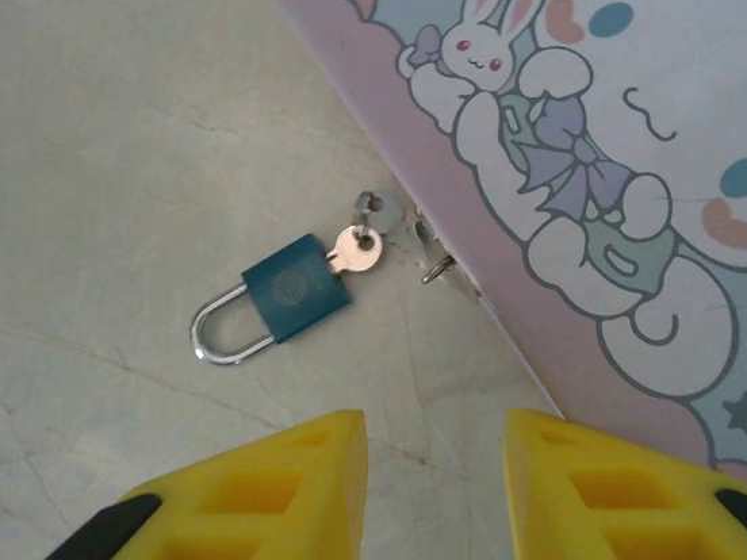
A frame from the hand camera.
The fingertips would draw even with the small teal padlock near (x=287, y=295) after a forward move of six centimetres.
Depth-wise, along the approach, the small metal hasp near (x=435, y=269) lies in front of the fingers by seven centimetres.
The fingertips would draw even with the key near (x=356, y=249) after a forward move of seven centimetres.
